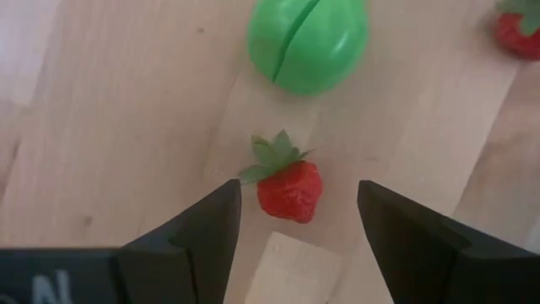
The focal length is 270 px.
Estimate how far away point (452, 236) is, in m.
0.064
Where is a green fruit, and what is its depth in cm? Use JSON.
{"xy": [308, 33], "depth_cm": 9.7}
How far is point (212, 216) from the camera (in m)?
0.074
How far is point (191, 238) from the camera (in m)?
0.062
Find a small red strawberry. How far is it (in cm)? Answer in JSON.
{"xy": [285, 176], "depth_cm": 13.5}
